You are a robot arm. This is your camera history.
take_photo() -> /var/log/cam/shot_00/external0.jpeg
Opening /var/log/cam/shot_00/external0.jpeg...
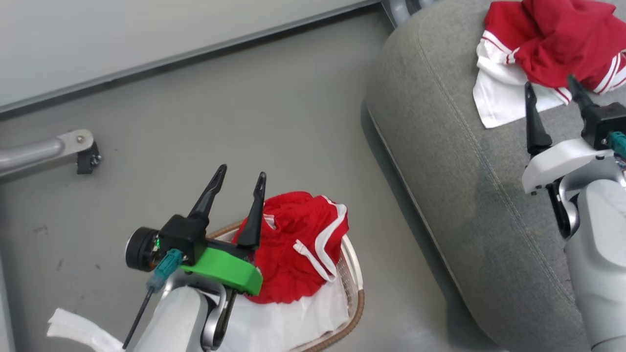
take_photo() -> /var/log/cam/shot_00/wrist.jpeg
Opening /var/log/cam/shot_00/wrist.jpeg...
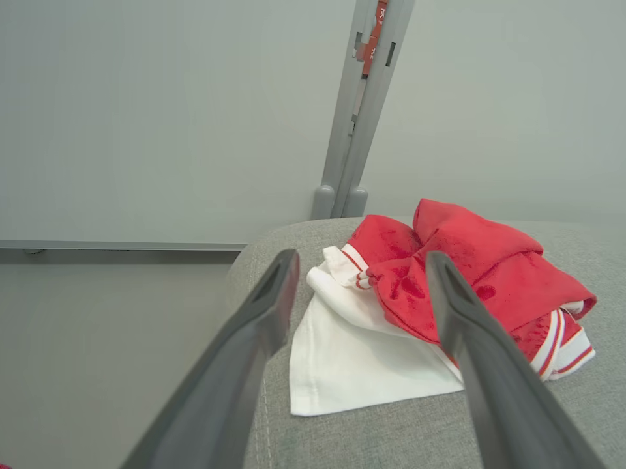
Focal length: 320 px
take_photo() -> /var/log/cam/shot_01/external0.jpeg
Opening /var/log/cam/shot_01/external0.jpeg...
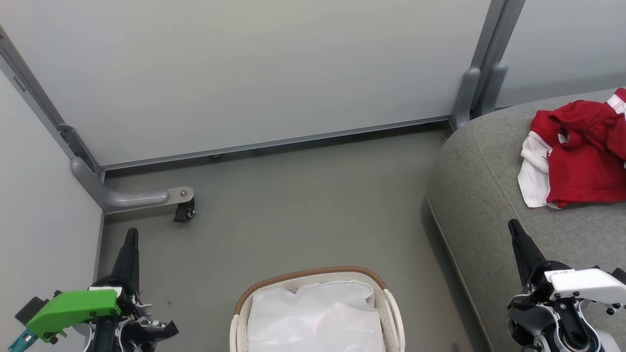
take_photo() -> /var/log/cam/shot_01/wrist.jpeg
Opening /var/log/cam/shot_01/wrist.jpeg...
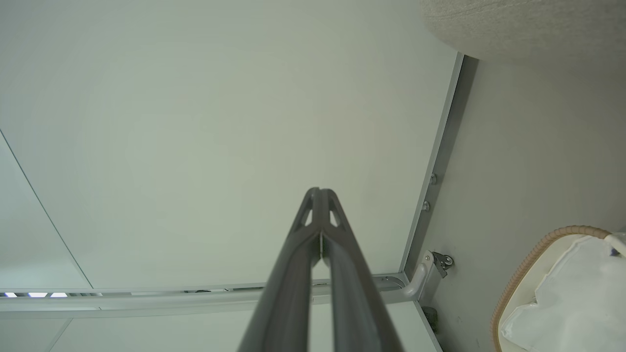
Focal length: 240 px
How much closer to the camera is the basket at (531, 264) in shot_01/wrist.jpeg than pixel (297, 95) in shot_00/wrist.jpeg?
177 millimetres
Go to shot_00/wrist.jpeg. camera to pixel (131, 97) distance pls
492 millimetres
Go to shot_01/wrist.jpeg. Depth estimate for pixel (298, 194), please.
741 millimetres
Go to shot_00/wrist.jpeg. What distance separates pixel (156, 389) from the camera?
528 millimetres
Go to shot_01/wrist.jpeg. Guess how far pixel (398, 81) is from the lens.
612 millimetres
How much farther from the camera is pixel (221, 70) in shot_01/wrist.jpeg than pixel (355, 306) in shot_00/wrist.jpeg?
343 millimetres
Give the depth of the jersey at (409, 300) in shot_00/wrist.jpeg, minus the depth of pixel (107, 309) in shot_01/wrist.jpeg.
-554 millimetres
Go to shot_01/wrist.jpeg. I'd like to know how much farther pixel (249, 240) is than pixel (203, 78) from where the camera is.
234 millimetres
